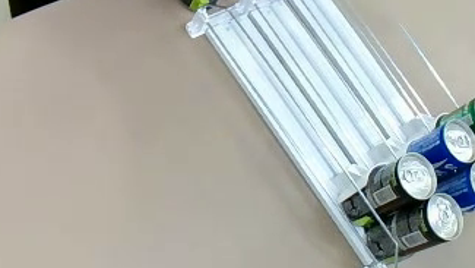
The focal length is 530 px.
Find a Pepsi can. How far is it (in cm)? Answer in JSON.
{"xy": [449, 145], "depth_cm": 55.5}
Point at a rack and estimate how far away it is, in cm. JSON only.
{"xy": [309, 63], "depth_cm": 68.4}
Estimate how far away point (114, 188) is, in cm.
51.9
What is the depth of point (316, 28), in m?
0.71
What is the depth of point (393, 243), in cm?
57.9
